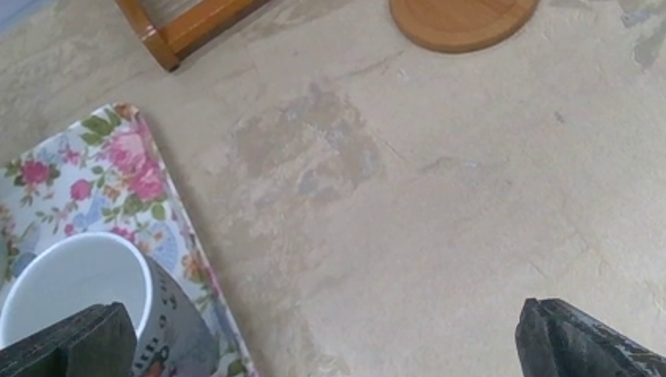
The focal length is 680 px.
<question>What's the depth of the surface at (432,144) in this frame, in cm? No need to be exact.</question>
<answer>The camera sees the surface at (432,144) at a depth of 37 cm.</answer>
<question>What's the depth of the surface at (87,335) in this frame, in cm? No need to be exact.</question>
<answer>The camera sees the surface at (87,335) at a depth of 13 cm.</answer>
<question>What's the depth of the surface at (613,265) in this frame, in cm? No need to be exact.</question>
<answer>The camera sees the surface at (613,265) at a depth of 31 cm.</answer>
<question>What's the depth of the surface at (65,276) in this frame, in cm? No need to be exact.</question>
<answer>The camera sees the surface at (65,276) at a depth of 29 cm.</answer>
